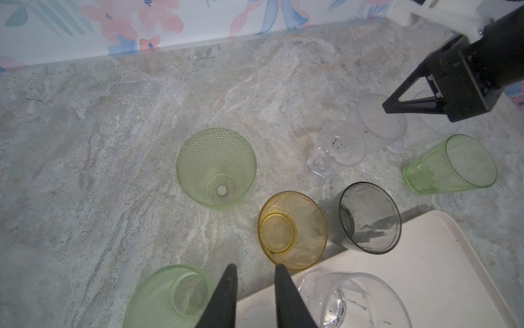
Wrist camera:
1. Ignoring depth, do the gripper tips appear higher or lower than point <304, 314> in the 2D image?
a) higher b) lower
a
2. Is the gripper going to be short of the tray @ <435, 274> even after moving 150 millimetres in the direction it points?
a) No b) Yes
a
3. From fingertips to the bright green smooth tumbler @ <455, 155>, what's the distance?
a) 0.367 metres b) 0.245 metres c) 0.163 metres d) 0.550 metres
a
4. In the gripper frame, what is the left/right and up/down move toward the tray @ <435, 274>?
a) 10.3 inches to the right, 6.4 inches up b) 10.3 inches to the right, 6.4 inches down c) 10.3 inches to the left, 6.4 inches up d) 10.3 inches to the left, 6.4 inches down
b
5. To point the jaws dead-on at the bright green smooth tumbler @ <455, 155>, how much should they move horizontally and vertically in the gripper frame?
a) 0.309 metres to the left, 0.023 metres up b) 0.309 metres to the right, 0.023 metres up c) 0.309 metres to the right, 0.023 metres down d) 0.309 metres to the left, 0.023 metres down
c
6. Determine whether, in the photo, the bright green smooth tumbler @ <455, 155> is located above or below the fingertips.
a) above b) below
a
